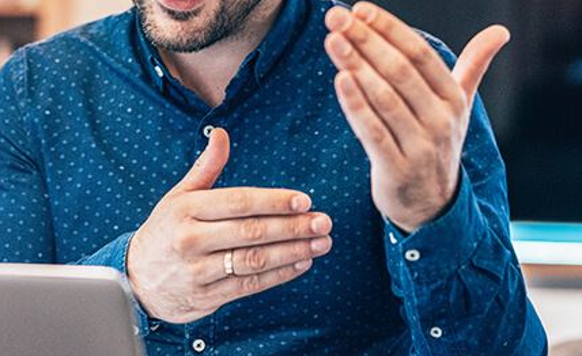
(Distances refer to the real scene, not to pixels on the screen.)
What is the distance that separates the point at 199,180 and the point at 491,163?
1.16ft

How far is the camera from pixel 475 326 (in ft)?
3.64

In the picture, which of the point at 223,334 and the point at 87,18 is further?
the point at 87,18

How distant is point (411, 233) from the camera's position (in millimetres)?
1036

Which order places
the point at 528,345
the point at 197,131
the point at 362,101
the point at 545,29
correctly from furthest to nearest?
the point at 545,29 → the point at 197,131 → the point at 528,345 → the point at 362,101

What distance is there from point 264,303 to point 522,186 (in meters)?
3.03

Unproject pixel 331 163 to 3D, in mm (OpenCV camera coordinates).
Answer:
(40, -14, 1363)

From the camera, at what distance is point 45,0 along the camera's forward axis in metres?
4.38

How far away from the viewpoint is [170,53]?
4.79 feet

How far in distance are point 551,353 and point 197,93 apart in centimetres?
68

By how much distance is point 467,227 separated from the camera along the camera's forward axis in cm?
105

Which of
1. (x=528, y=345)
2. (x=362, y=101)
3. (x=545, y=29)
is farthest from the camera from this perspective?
(x=545, y=29)

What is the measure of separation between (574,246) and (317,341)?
3.12 m

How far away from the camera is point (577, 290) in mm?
4136

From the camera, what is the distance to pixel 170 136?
141cm

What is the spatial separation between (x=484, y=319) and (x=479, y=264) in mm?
55

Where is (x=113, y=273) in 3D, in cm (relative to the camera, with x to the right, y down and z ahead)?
(-9, 5, 71)

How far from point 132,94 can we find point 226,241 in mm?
510

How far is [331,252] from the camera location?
1320 mm

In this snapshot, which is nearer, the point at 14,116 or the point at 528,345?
the point at 528,345

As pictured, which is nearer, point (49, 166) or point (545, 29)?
point (49, 166)

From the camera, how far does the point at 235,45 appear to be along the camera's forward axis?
1.44 m

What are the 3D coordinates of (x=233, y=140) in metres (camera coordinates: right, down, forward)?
(-0.06, -0.04, 1.39)
